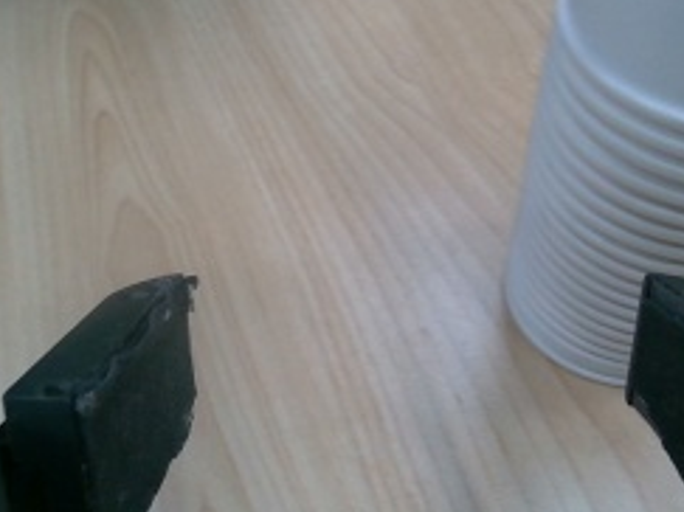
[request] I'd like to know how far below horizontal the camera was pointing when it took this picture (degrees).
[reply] About 54 degrees
